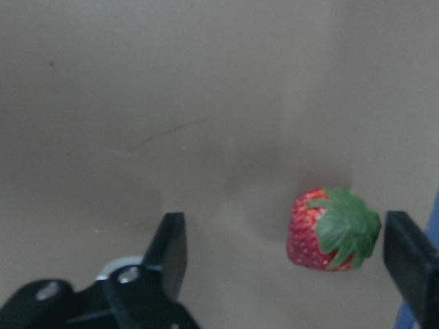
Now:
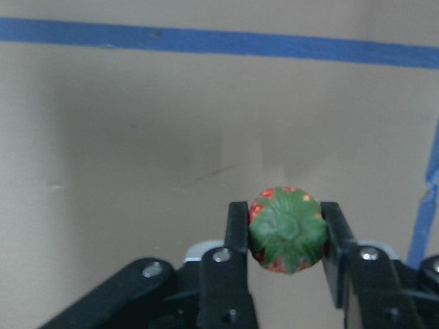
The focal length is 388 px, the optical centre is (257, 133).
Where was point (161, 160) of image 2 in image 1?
[97, 113]
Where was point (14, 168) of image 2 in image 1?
out of view
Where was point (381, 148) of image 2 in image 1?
[401, 97]
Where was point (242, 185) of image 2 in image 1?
[212, 147]
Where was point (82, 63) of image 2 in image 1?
out of view
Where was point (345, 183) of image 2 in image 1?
[351, 144]
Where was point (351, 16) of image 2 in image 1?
out of view
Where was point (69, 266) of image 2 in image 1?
out of view
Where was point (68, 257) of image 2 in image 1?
out of view
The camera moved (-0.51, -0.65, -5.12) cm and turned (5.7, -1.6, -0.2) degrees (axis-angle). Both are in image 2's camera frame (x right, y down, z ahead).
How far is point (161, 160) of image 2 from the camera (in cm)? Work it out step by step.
In image 1: (97, 113)
Lens distortion: small
With the camera's turn undone = (97, 113) rotated by (-5.7, 1.6, 0.2) degrees = (110, 151)
Disparity in x = 110 - 161 = -51 px
Pixels from centre = 110 - 257 = -147 px
Depth = (focal length · move right - pixels from centre · move ahead) / disparity = (388 · (-0.51) - (-147) · (-5.12)) / (-51) = (-197.88 - 752.64) / (-51) = -950.52 / (-51) = 18.6 cm
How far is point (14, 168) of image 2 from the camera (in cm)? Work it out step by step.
In image 1: out of view, so can't triangulate
Depth by eye ≈ 18.3 cm
